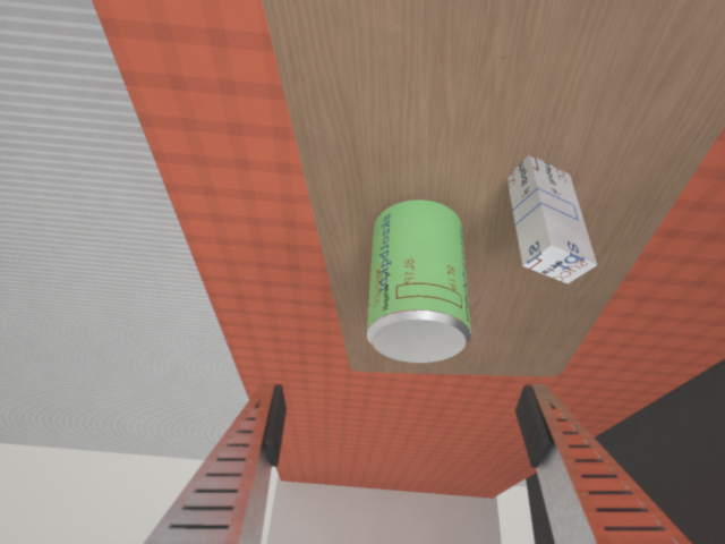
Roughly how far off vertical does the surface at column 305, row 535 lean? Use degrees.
Approx. 0 degrees.
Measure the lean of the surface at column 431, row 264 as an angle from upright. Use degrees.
Approx. 0 degrees.
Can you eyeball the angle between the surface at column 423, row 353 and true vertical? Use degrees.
Approx. 90 degrees.
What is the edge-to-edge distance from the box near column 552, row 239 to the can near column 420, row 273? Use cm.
Approx. 5 cm.
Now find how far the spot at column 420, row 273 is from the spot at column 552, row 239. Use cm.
Approx. 9 cm.
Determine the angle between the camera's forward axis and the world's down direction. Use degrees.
Approx. 54 degrees.
